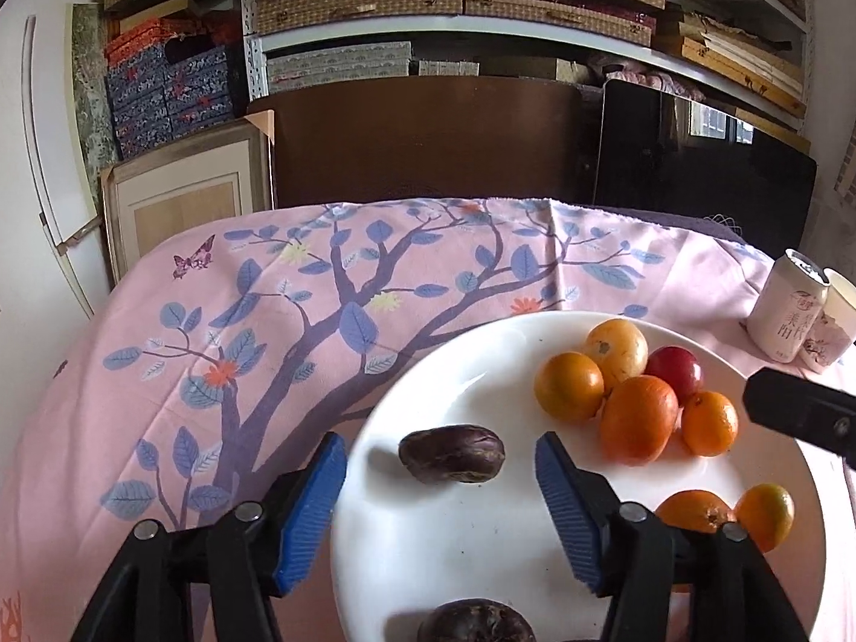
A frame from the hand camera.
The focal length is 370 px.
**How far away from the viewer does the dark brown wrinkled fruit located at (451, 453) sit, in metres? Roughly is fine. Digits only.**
0.14

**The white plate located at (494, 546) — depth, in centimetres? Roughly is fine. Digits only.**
15

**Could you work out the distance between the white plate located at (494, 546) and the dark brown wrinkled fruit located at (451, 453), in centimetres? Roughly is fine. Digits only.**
5

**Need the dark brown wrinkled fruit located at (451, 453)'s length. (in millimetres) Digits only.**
45

